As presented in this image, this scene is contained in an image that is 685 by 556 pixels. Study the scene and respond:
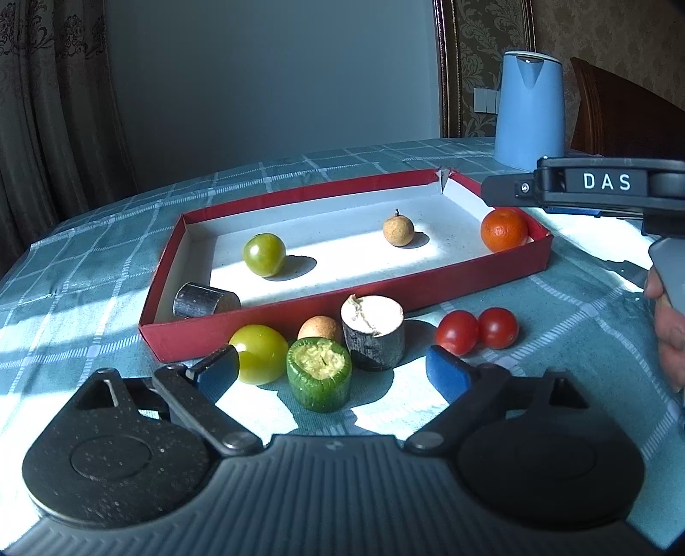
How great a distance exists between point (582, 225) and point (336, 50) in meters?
0.977

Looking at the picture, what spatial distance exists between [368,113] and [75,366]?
1118mm

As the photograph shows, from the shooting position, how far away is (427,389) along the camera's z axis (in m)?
0.160

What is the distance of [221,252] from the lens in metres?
0.300

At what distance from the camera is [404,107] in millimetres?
1019

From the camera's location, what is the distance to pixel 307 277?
254 mm

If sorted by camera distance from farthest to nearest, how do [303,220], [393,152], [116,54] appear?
[116,54] > [393,152] > [303,220]

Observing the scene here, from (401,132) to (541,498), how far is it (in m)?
1.194

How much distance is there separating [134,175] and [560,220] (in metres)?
1.388

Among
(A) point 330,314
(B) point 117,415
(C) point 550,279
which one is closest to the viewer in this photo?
(B) point 117,415

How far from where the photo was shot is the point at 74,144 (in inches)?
30.20

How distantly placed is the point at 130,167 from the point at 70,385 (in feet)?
3.978

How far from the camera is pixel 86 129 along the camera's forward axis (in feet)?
2.594

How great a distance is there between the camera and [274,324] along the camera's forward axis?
0.601 feet

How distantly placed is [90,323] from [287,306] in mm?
195

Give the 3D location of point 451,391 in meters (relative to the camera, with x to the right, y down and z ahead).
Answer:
(0.043, 0.044, 0.106)

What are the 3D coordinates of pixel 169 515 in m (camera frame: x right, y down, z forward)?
(-0.027, 0.040, 0.036)

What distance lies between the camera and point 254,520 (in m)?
0.039

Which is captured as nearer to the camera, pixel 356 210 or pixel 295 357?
pixel 295 357

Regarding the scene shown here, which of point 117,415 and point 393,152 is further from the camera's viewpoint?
point 393,152

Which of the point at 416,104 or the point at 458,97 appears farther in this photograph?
the point at 416,104

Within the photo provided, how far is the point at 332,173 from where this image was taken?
48.9 cm

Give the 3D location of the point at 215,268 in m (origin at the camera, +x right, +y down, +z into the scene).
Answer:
(-0.108, -0.004, 0.276)
